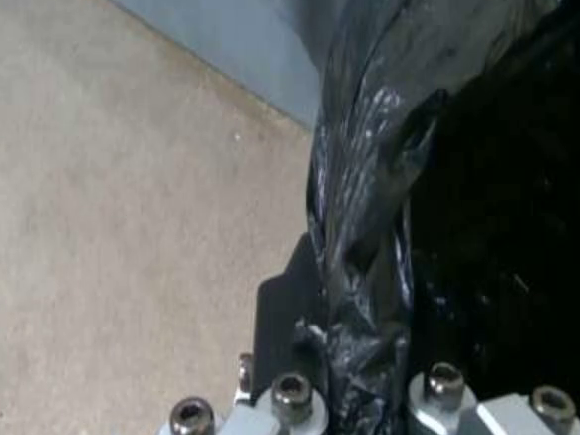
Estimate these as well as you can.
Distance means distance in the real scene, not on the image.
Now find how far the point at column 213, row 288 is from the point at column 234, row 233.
approximately 58 millimetres

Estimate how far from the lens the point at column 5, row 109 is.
approximately 730 millimetres

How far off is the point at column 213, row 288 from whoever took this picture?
approximately 515 millimetres

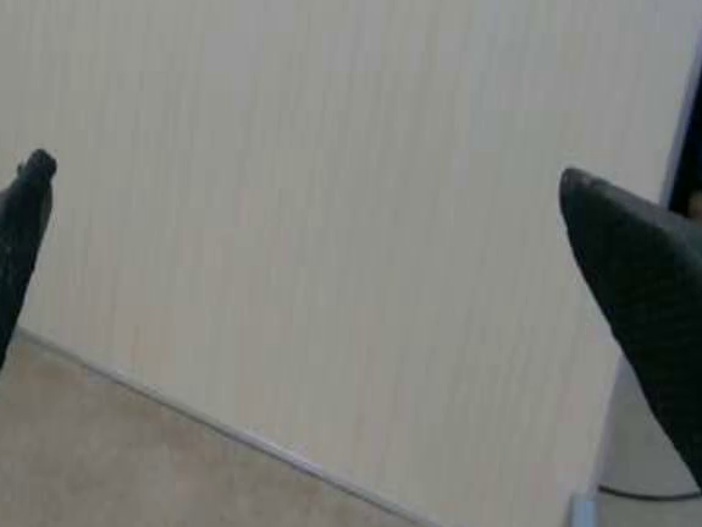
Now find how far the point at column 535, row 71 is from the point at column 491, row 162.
approximately 102 millimetres

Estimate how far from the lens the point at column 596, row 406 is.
approximately 853 millimetres

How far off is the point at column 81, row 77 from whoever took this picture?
approximately 889 millimetres

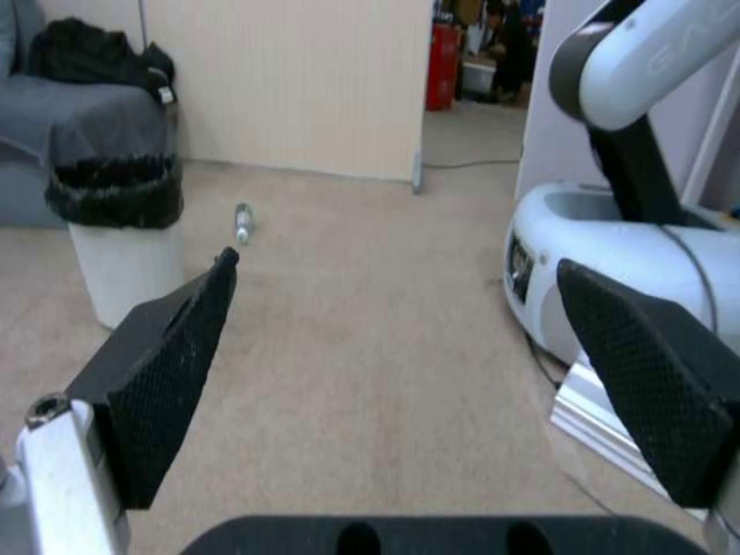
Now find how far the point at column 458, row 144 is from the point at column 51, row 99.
approximately 2057 millimetres

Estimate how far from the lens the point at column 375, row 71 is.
approximately 1655 millimetres

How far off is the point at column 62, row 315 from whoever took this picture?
approximately 872 millimetres

